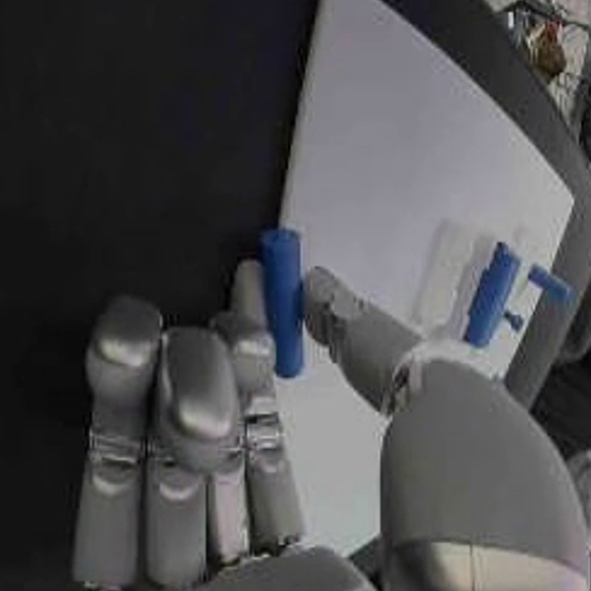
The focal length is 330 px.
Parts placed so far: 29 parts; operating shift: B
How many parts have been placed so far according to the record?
29 parts
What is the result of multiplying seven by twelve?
Eighty-four
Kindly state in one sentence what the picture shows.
The picture shows a grey robotic hand gripping a blue cylindrical piece above a white board on a dark surface.
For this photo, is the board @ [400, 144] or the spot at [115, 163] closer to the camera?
The spot at [115, 163].
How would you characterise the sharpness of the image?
Somewhat soft and low in resolution
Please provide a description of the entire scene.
A grey robotic hand with jointed fingers holds a blue cylindrical piece between its thumb and a finger. Behind it, a white board lies on a dark surface, with further blue pieces towards the right. Some indistinct clutter is visible in the upper right corner.
